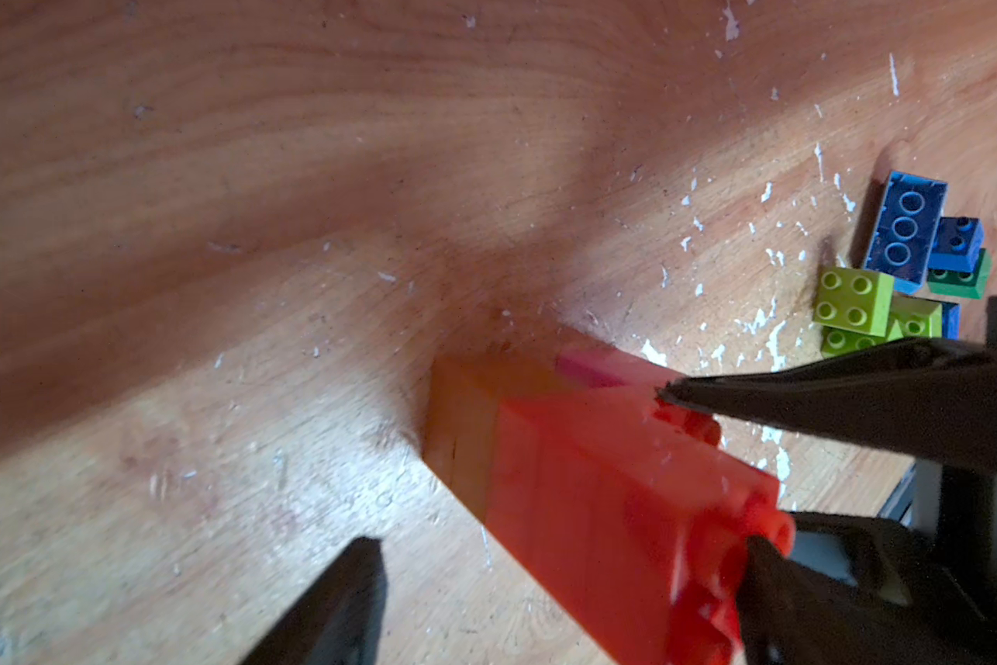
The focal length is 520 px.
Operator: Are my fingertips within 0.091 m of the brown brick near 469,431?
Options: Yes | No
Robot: Yes
